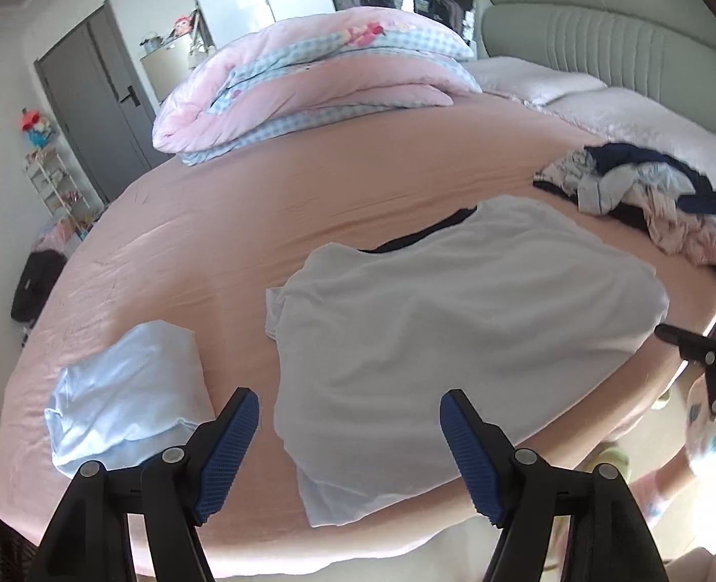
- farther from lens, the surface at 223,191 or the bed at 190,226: the surface at 223,191
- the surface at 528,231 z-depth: 276 millimetres
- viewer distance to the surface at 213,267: 405 millimetres
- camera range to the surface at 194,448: 70 millimetres
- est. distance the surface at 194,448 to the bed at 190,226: 569 millimetres
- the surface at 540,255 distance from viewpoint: 250 millimetres
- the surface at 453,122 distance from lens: 634 millimetres
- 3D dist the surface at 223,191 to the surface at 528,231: 601 millimetres
